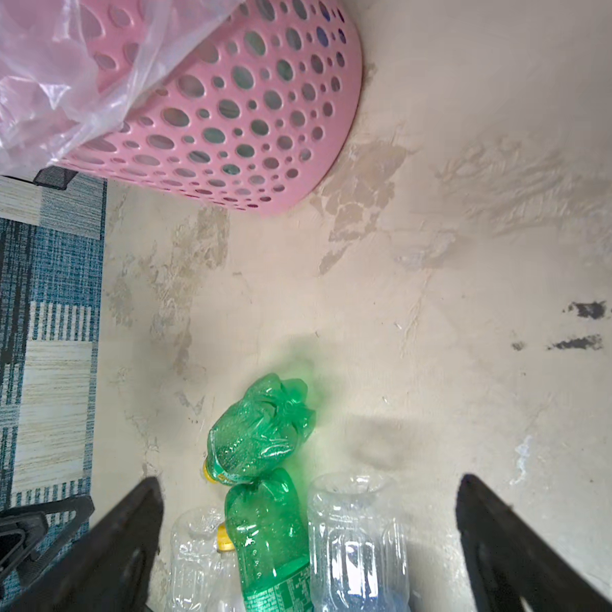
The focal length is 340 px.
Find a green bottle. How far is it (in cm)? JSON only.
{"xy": [264, 426], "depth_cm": 25.0}
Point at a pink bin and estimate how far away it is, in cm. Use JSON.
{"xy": [237, 134], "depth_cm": 23.4}
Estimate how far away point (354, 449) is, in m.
0.271
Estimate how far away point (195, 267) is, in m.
0.453
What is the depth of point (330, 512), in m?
0.208
